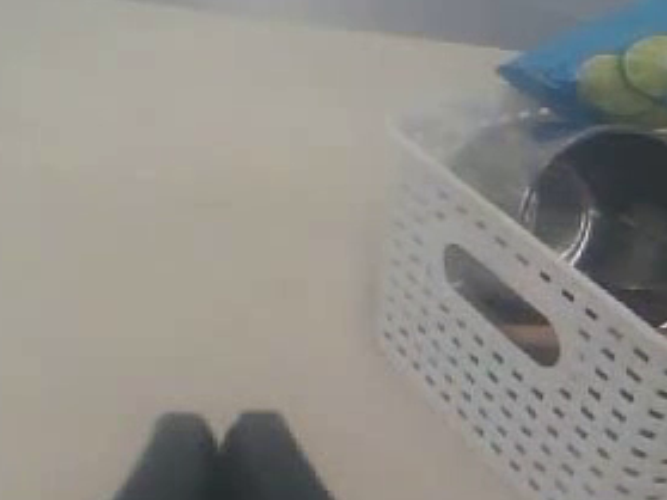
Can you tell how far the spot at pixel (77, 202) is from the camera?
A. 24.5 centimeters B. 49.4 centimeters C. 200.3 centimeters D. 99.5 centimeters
B. 49.4 centimeters
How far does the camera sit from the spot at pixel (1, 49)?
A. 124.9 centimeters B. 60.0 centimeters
B. 60.0 centimeters
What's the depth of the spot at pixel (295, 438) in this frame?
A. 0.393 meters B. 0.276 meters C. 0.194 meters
A. 0.393 meters
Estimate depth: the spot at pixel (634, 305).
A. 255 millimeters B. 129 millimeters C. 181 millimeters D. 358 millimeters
D. 358 millimeters
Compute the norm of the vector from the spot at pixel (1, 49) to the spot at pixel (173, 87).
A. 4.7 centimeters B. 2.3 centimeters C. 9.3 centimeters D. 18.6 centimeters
C. 9.3 centimeters
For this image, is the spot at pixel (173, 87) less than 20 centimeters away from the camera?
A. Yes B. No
B. No
